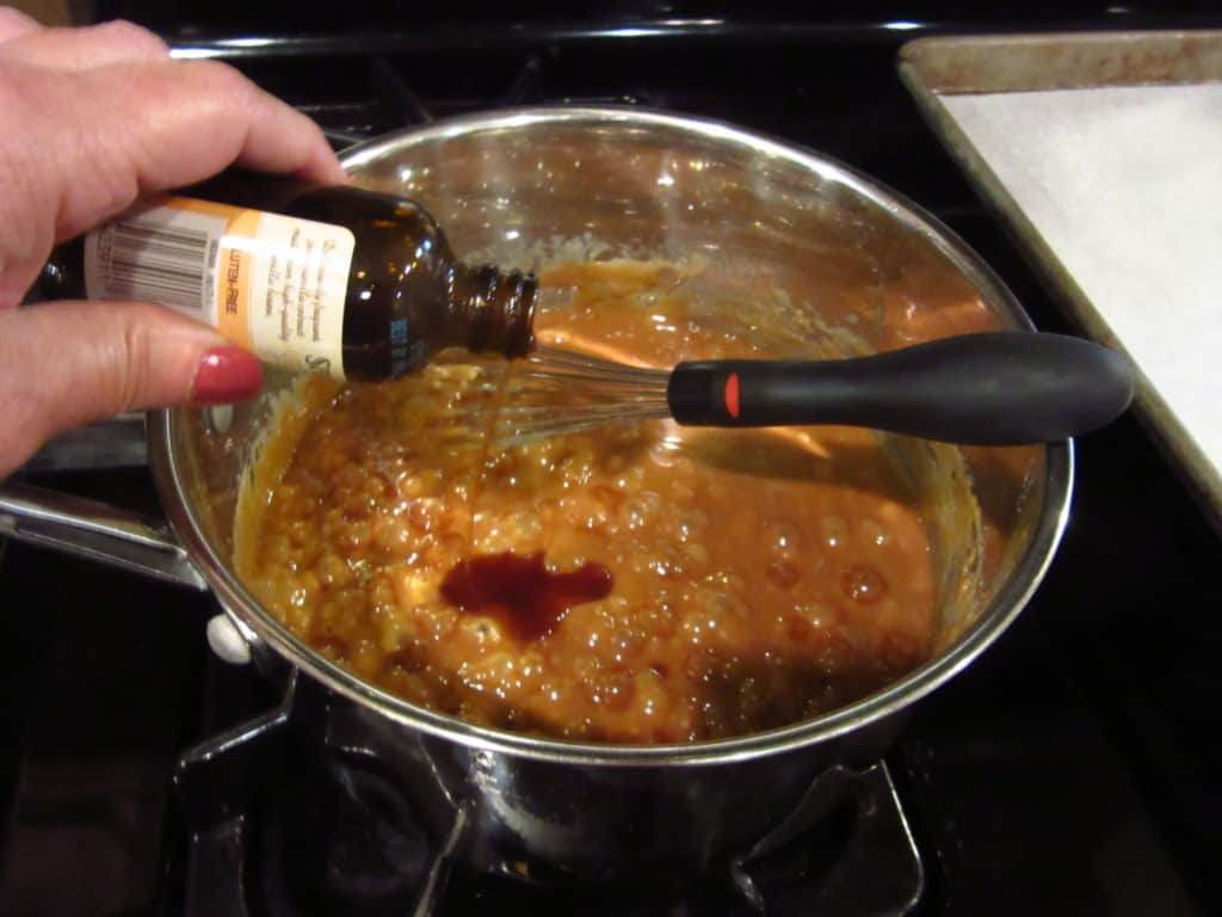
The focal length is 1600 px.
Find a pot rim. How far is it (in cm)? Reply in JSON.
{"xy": [698, 751], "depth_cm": 32.4}
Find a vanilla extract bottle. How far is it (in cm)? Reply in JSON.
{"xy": [304, 274], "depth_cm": 34.8}
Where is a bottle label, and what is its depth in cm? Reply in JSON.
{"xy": [234, 275], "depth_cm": 34.8}
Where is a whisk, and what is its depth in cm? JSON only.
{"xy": [835, 391], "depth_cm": 39.1}
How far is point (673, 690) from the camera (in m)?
0.430
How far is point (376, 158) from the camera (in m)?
0.455
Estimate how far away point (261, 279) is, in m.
0.348
